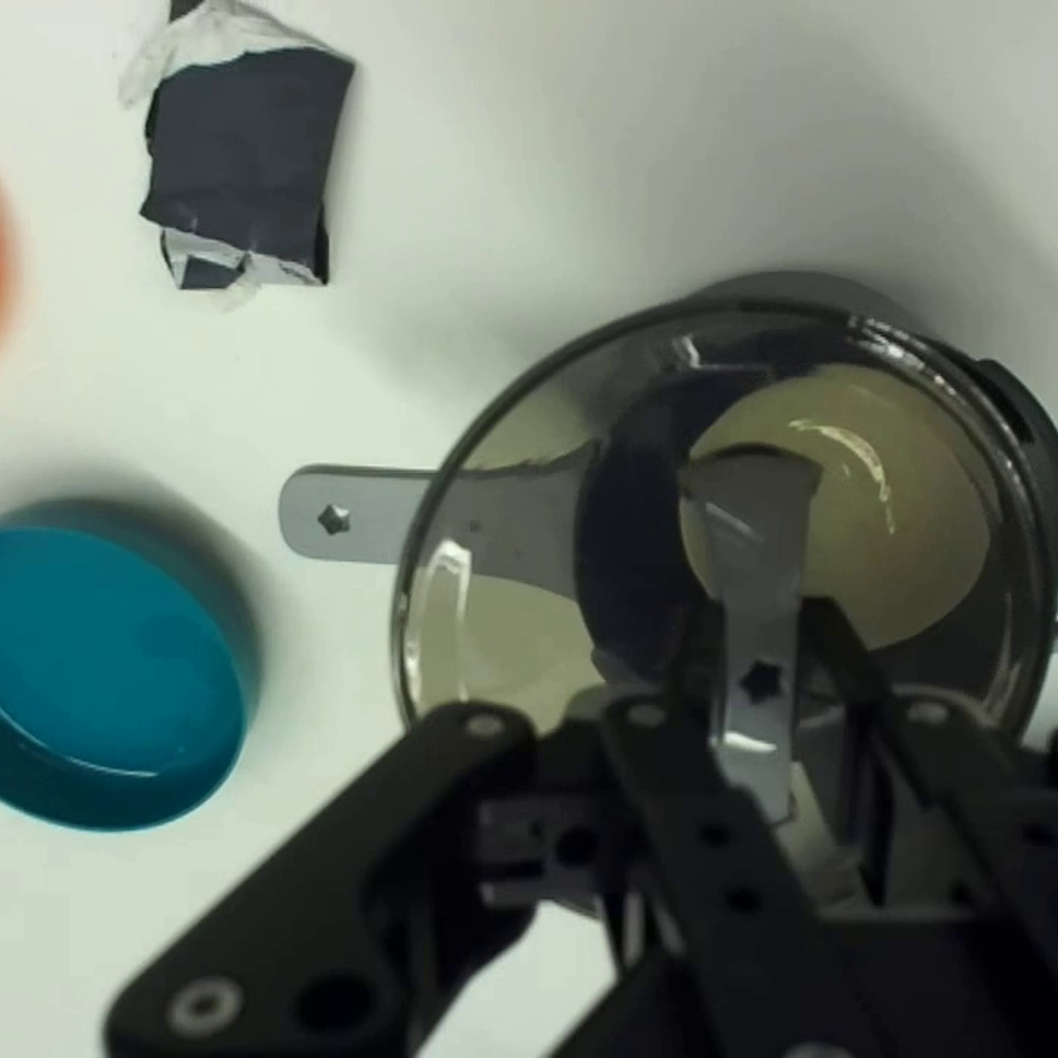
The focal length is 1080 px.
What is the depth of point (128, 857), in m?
0.411
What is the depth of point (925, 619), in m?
0.191
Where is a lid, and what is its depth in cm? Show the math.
Pixel: (557, 575)
Edge pixels: (417, 515), (1033, 513)
Size in the image = √((1033 - 417)² + (515 - 513)²) = 616 px
Real size ≈ 10.6 cm
Distance from the camera = focal length × real size / size in the image = 1080 × 10.6 / 616 = 18.6 cm
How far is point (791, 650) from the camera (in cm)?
15.3
